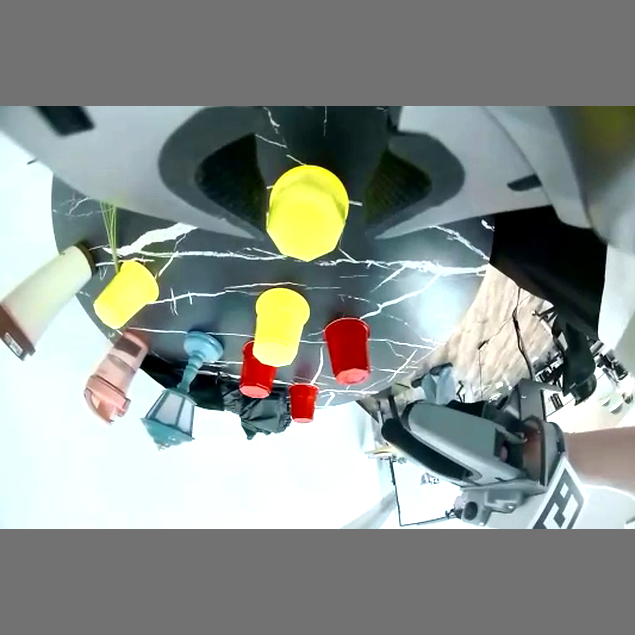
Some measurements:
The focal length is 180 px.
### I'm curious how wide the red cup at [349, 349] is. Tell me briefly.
The estimated width of the red cup at [349, 349] is 2.2 inches.

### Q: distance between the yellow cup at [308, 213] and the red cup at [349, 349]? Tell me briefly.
The yellow cup at [308, 213] and the red cup at [349, 349] are 6.8 inches apart.

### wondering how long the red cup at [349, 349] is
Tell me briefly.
Judging from the image, the red cup at [349, 349] is about 3.8 inches long.

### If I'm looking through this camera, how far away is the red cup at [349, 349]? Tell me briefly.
From the viewpoint of this photo, the red cup at [349, 349] is 9.2 inches away.

